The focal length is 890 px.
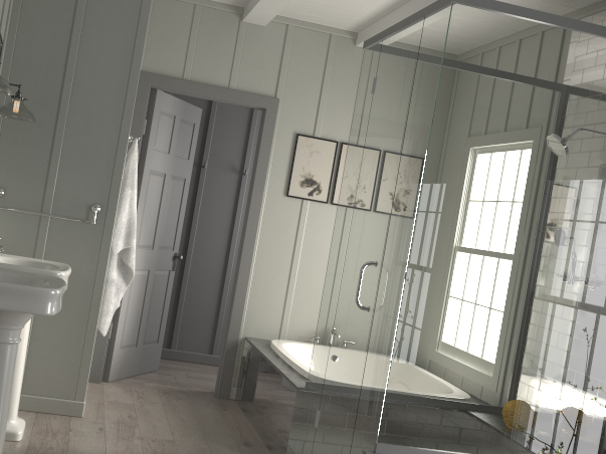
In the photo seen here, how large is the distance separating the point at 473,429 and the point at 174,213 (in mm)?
3673

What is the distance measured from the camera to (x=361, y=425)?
12.6 ft

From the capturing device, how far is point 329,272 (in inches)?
186

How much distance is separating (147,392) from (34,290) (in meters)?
2.77

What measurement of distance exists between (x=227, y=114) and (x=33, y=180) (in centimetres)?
282

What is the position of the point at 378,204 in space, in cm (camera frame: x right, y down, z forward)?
(35, -10, 412)

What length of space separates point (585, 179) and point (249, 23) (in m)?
3.24

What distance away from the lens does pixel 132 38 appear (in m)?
5.15

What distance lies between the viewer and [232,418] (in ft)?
19.1

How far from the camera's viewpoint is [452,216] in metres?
3.66

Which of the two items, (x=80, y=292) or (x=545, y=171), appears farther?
(x=80, y=292)

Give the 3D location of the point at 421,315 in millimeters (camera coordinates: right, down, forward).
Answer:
(484, 364, 3643)

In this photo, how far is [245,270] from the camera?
6370mm

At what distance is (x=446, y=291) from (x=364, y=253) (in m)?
0.63

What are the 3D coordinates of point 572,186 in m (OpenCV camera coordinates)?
(1.14, -0.17, 3.78)

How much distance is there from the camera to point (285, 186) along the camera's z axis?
644 centimetres

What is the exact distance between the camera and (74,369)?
5.14 meters

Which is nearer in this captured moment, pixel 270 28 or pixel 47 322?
pixel 47 322

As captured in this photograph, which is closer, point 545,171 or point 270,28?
point 545,171

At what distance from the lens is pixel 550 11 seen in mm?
5173

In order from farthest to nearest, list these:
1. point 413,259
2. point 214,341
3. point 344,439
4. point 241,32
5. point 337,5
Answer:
point 214,341, point 241,32, point 337,5, point 344,439, point 413,259

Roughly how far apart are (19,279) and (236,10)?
3.03m

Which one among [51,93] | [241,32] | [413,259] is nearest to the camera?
[413,259]
